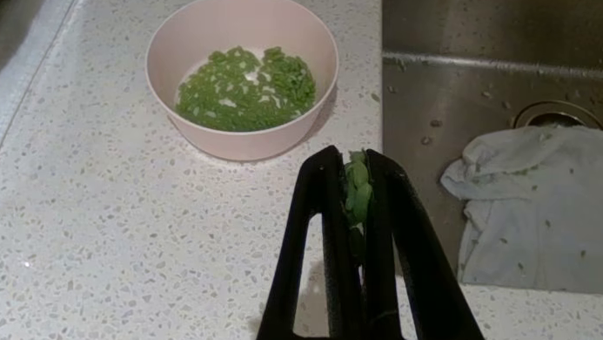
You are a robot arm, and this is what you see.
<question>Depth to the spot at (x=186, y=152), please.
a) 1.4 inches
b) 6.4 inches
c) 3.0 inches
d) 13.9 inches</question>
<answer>d</answer>
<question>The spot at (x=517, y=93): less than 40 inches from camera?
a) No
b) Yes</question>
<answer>b</answer>
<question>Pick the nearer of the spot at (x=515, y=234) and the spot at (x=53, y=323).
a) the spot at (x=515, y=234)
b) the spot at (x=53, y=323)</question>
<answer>b</answer>
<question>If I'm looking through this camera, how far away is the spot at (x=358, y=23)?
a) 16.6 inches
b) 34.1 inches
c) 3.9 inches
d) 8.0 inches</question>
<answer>a</answer>
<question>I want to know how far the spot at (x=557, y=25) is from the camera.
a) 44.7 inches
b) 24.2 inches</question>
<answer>b</answer>
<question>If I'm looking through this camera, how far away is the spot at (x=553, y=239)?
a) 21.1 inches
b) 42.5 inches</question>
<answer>a</answer>
